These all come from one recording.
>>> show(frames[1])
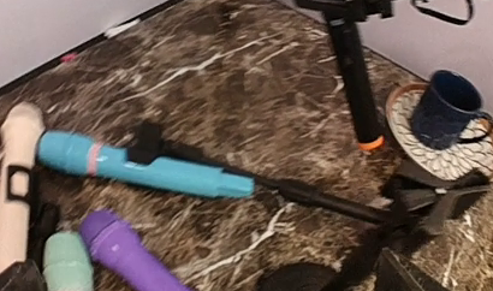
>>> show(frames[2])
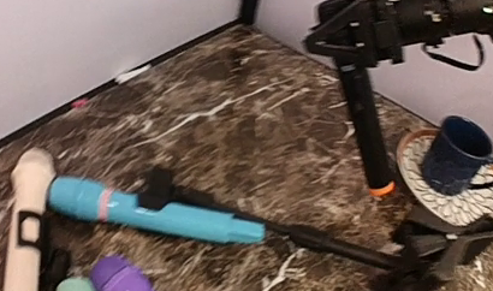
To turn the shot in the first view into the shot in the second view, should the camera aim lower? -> no
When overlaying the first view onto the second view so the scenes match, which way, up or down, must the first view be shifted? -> down
